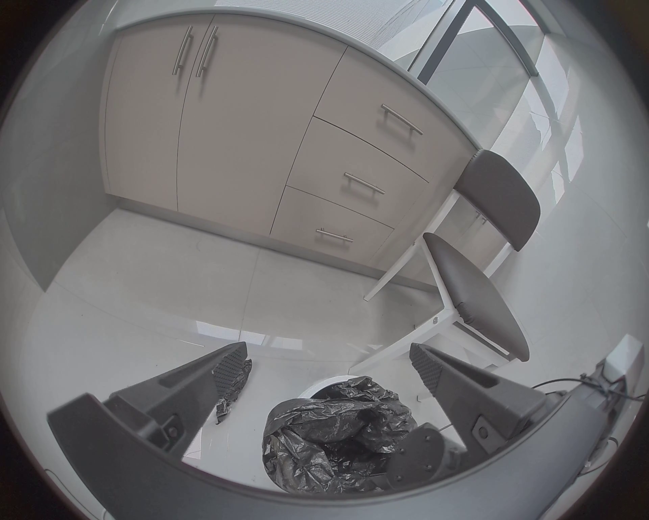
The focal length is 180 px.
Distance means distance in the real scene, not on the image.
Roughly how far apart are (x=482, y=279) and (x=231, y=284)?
2.761 feet

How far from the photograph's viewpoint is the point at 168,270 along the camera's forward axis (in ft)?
1.586

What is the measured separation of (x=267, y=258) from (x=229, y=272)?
183 millimetres

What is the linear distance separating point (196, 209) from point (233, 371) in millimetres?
667

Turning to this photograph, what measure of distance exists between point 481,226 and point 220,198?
3.810ft

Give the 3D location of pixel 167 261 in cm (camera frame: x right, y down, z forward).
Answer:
(-56.5, 0.3, 49.9)

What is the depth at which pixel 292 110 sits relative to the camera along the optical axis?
37.3cm

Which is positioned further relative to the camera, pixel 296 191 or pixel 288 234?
pixel 288 234

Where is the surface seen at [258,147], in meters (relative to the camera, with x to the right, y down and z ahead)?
(-0.190, -0.327, 0.434)

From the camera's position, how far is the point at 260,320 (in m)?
0.532

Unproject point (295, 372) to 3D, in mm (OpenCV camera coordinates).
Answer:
(-83, 333, 463)

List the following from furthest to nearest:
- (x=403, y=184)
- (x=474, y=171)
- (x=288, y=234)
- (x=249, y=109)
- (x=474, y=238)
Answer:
(x=474, y=238) > (x=288, y=234) > (x=403, y=184) > (x=474, y=171) > (x=249, y=109)

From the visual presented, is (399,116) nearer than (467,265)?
Yes

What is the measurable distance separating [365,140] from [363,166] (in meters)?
0.079

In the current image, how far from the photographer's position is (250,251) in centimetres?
71.9

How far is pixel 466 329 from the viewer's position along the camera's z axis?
0.287 m

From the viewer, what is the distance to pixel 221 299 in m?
0.519

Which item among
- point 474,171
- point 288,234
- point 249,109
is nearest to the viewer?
point 249,109

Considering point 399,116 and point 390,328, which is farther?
point 390,328

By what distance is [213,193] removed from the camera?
0.511m

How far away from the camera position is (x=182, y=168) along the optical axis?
1.411 ft

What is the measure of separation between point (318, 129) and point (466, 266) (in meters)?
0.576

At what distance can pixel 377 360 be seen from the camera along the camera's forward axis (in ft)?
1.398
